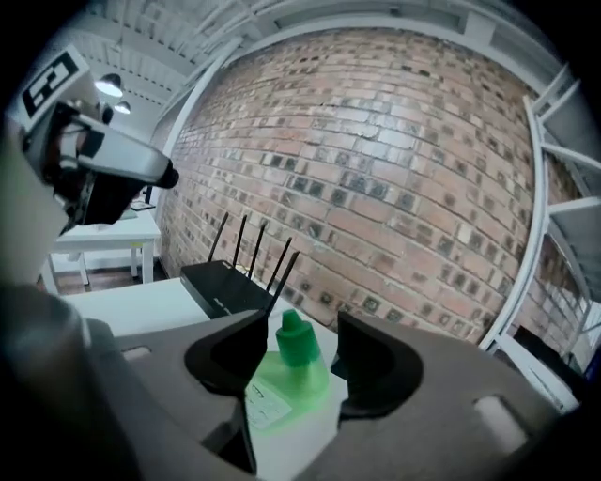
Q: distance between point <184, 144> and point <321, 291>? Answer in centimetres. roughly 161 cm
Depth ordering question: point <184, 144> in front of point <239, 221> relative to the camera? no
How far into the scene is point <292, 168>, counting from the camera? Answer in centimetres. roughly 47 cm
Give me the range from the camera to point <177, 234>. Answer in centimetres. roughly 88 cm
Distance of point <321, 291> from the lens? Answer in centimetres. roughly 43 cm
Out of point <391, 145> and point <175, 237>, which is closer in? point <391, 145>
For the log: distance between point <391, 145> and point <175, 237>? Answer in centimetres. roughly 140 cm
